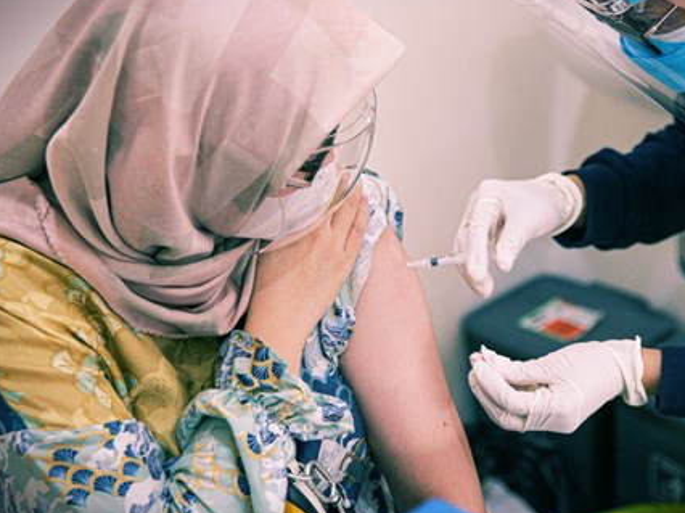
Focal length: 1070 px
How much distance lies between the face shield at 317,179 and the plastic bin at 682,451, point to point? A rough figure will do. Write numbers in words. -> eight hundred seventy-seven millimetres
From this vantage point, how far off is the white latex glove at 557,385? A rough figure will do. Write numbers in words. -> one thousand one hundred thirty-five millimetres
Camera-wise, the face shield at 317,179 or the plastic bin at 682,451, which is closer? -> the face shield
